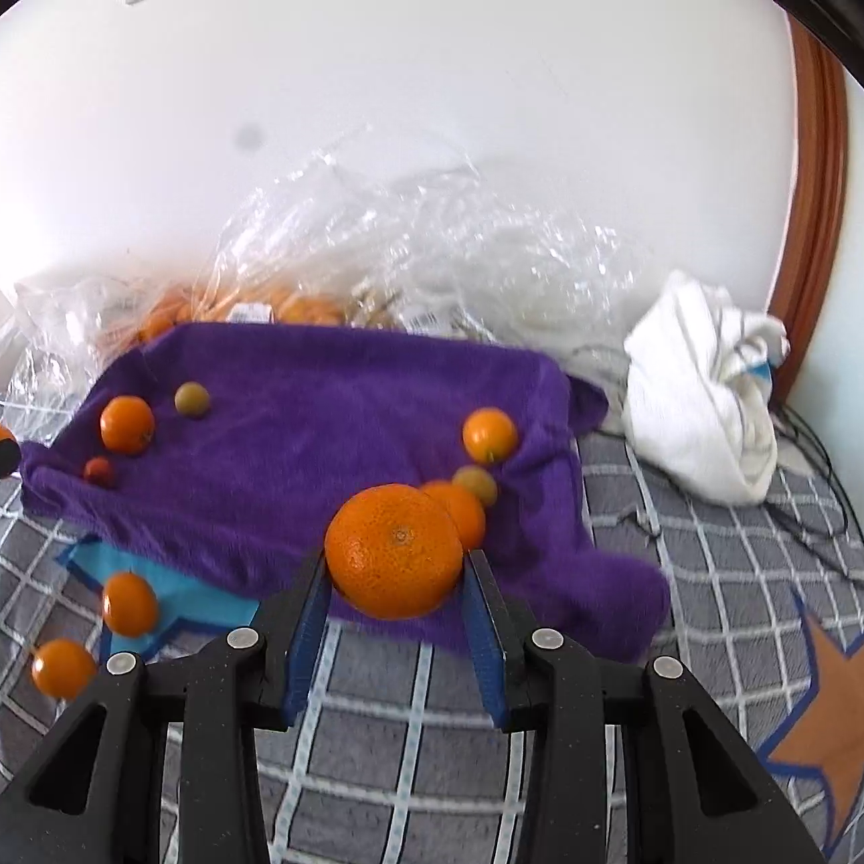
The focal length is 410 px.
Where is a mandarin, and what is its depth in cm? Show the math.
Position in the image: (395, 550)
Opposite edges: (362, 491), (424, 614)
Span in the image = sqrt((424 - 362)^2 + (614 - 491)^2) = 138 px
Actual span ≈ 3.9 cm
Distance from the camera = focal length * actual span / span in the image = 410 * 3.9 / 138 = 11.6 cm
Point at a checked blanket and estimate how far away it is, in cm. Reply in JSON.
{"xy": [400, 709], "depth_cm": 14.9}
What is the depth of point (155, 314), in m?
0.369
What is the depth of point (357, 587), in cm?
10.6
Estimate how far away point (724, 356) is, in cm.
21.7
